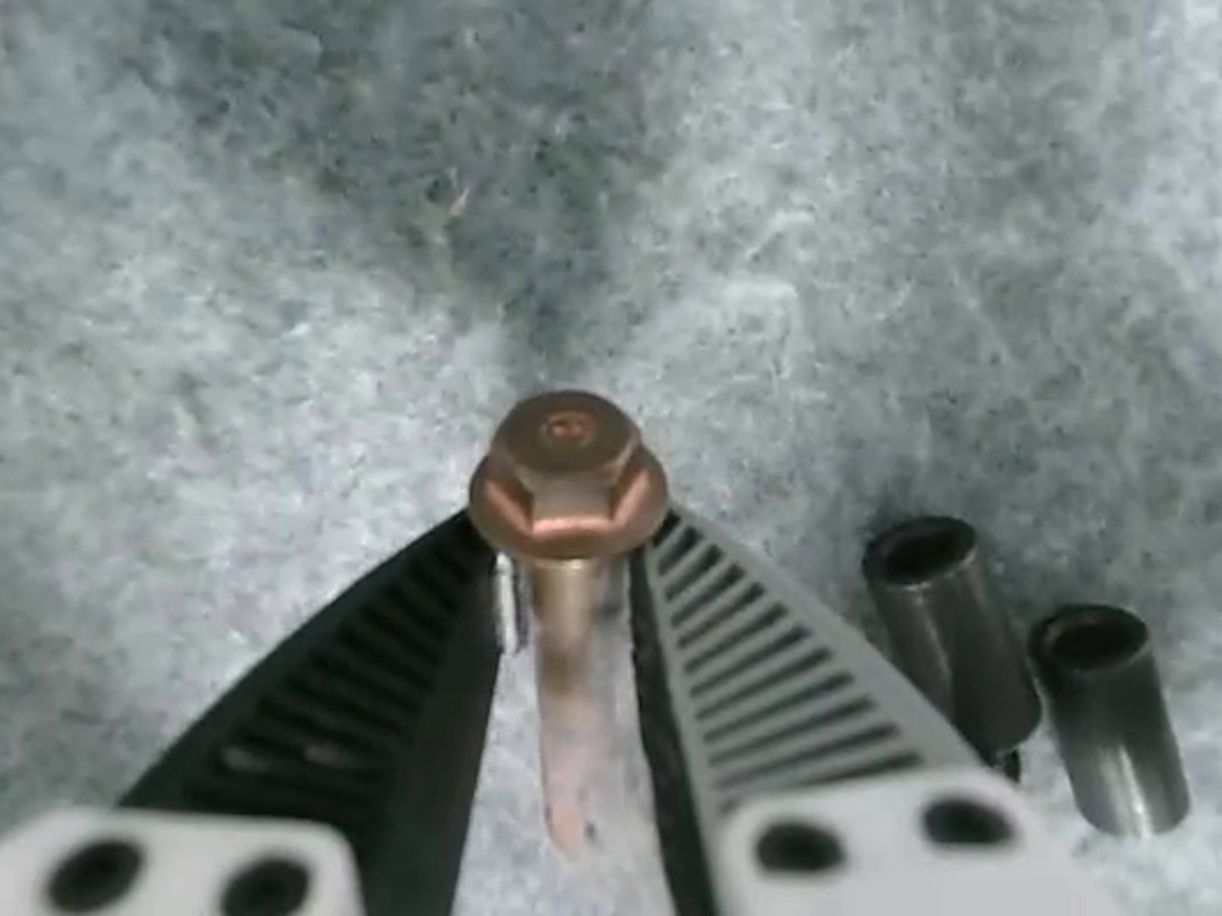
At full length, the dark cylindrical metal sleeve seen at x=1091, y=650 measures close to 37 millimeters.
